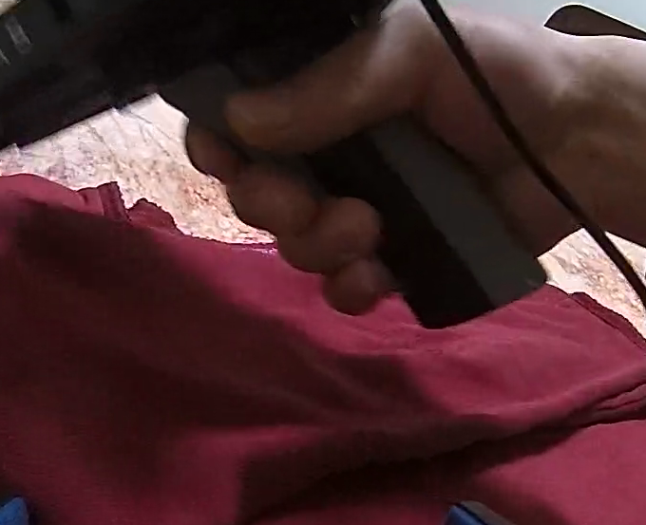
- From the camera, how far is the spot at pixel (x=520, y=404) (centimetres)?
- Approximately 30 cm.
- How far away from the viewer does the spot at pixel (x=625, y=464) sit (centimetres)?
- Approximately 32 cm.
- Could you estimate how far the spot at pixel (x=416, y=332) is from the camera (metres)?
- Approximately 0.32 m.
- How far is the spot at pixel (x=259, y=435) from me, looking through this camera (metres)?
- Approximately 0.18 m.
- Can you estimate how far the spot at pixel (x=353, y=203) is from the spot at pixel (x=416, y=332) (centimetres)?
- Approximately 13 cm.
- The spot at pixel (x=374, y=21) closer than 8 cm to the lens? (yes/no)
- No.
